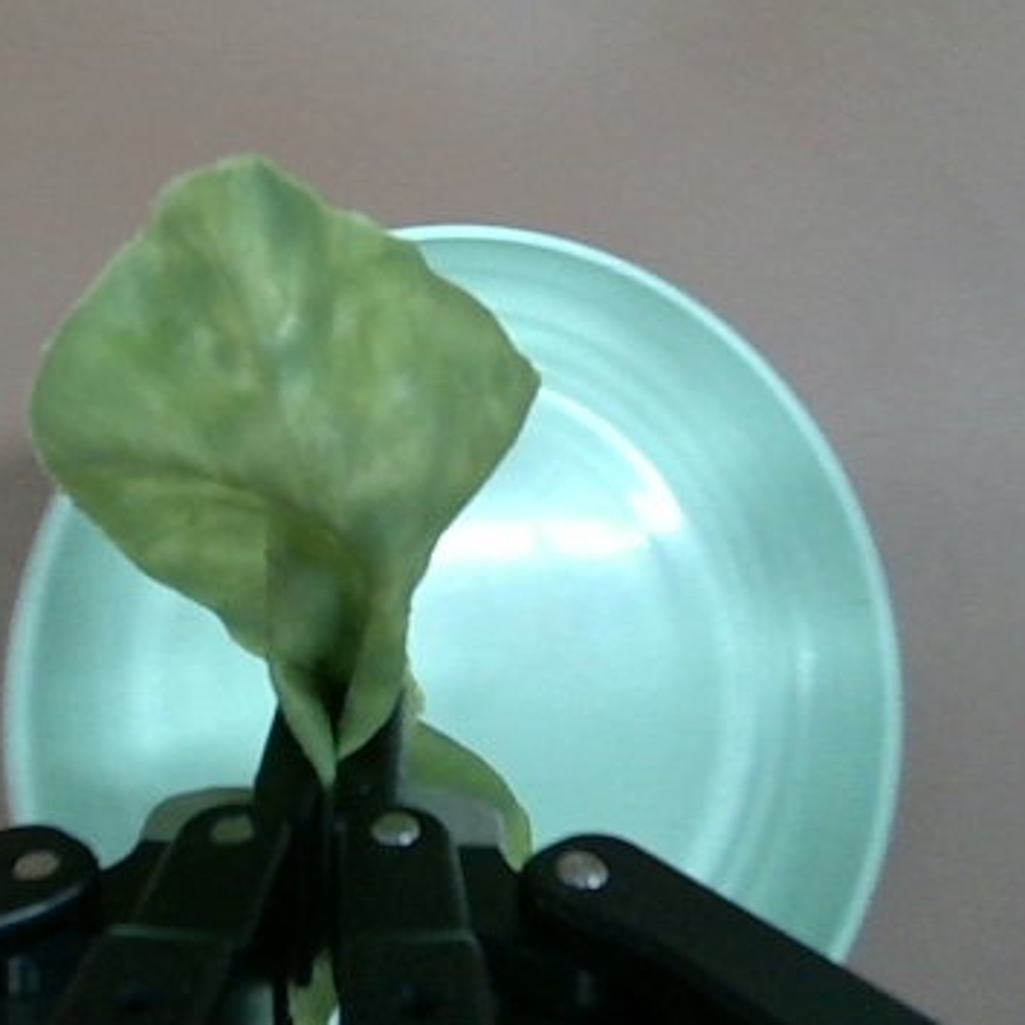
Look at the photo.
Gust hitting the leaf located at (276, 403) on its outward-facing side: would it move right or left in the photo?
Right.
Which border of the frame, right or left, lies nearest the leaf?
Left.
